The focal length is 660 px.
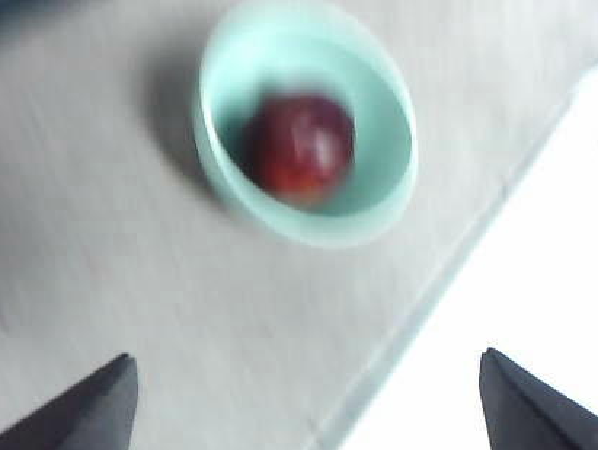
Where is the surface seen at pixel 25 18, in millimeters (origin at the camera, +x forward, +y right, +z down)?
(318, -131, -99)

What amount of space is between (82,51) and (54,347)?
0.14 metres

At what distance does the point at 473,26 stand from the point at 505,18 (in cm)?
3.8

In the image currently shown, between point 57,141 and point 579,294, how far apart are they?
350mm

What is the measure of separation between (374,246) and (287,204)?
0.242ft

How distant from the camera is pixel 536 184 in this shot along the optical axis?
463mm

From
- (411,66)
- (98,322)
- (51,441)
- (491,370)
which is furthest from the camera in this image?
(411,66)

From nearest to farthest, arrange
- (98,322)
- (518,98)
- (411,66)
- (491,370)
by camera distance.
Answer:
(491,370) → (98,322) → (411,66) → (518,98)

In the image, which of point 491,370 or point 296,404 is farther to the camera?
point 296,404

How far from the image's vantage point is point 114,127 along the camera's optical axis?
1.070ft

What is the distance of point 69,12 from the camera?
32.9 cm

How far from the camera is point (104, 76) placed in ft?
1.08

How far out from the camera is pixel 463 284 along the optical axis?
40.9 centimetres

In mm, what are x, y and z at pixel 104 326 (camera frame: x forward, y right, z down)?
(300, -88, 46)

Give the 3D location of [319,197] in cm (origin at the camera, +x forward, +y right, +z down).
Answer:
(34.1, 1.1, -1.4)

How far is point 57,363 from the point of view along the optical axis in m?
0.29

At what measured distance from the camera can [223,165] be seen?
302 millimetres

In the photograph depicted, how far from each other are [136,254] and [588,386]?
30.9 cm

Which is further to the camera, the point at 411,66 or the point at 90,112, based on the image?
the point at 411,66

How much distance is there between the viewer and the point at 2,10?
30.9 cm

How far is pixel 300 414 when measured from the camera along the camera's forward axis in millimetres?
335

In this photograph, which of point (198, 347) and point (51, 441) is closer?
point (51, 441)

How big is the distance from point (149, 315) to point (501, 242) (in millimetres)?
238
